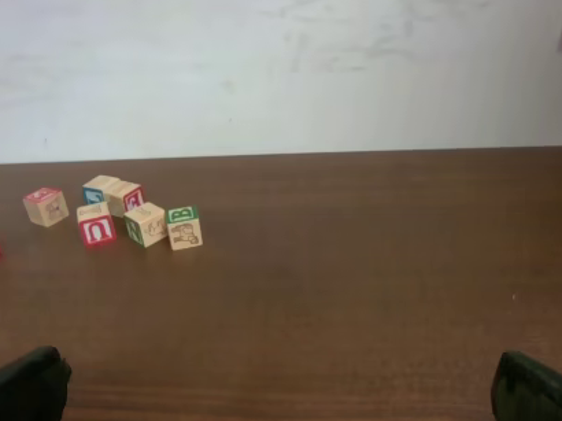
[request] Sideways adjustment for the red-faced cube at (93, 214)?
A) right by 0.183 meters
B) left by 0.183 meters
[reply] B
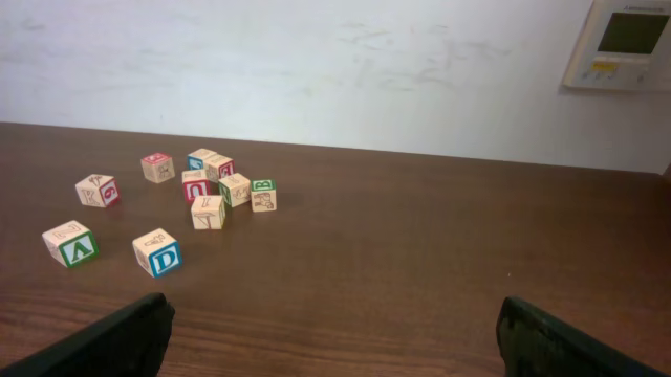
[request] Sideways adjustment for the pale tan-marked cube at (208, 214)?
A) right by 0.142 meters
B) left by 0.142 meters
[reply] B
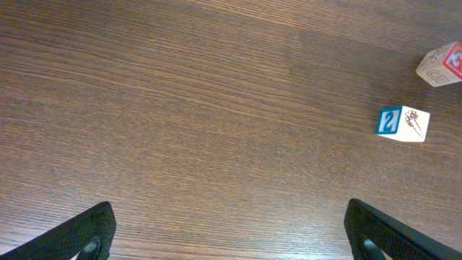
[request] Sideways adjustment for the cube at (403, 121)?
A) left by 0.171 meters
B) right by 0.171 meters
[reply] B
